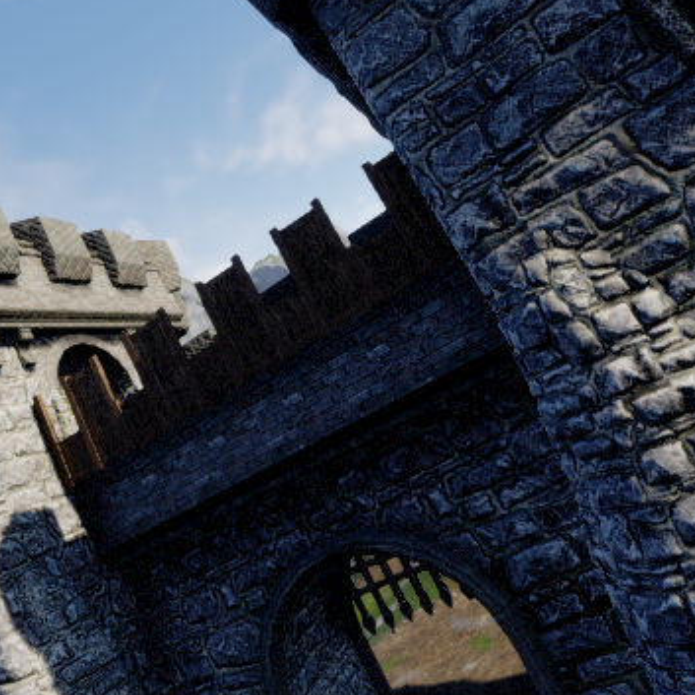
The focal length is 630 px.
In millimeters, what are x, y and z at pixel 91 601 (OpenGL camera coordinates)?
(-5348, -5236, -12637)

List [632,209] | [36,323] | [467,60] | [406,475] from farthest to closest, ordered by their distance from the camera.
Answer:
[36,323], [406,475], [467,60], [632,209]

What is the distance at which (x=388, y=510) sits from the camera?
11811 mm

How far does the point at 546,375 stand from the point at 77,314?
41.1ft

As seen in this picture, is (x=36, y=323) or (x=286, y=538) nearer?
(x=286, y=538)

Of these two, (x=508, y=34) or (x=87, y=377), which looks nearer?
(x=508, y=34)

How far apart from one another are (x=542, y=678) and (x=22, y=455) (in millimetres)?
10628

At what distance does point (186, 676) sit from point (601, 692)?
797 centimetres

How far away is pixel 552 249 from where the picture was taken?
301 inches

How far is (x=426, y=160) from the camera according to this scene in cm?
813

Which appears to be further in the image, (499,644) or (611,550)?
(499,644)

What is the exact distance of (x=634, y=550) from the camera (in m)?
7.29

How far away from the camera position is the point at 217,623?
42.8 feet

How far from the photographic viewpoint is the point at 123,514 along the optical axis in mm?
13147

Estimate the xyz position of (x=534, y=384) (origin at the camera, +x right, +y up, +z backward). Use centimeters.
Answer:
(218, -43, -801)

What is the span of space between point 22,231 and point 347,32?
11491 mm

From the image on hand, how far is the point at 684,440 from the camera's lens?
7090 millimetres

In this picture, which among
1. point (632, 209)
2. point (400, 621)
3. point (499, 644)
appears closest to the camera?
point (632, 209)

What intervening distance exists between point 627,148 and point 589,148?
371 mm

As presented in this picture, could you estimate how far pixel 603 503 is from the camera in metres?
7.54

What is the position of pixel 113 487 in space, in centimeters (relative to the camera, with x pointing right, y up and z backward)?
(-513, -301, -1321)

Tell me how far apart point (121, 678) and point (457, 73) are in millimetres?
12218

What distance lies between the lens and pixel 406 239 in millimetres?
10734
